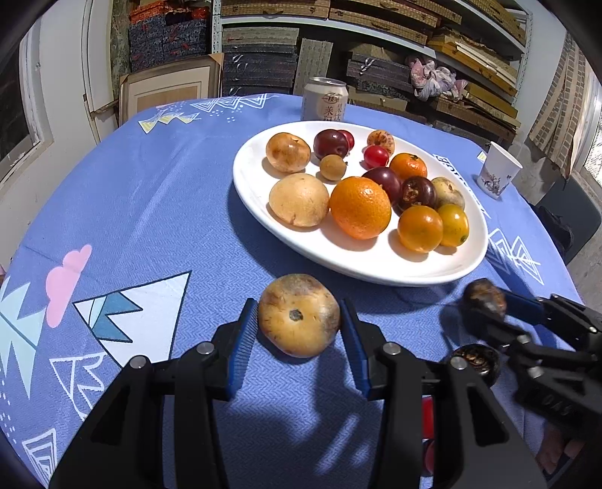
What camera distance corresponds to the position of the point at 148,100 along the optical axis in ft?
2.86

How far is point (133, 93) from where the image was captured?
82.4cm

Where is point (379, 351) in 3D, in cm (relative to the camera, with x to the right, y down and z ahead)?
(3.0, 3.8, 7.5)

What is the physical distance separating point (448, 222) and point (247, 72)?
1.26 meters

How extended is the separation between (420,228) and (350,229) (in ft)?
0.18

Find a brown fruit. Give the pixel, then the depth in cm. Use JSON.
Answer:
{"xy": [299, 315], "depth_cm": 10.6}

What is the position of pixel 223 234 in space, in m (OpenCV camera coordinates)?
(-0.058, -0.011, 0.177)

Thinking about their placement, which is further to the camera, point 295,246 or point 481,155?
point 481,155

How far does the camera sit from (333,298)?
0.12m

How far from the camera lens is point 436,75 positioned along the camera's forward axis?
2.627 ft

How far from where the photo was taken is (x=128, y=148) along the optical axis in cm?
26.7

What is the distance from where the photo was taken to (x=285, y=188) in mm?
163

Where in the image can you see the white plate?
(263, 196)

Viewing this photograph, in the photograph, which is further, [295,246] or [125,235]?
[125,235]

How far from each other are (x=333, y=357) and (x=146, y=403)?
10.3 centimetres

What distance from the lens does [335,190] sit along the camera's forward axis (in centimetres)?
15.8

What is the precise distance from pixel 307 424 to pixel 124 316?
135 millimetres

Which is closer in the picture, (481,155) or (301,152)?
(301,152)

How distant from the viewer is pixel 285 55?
2.881ft
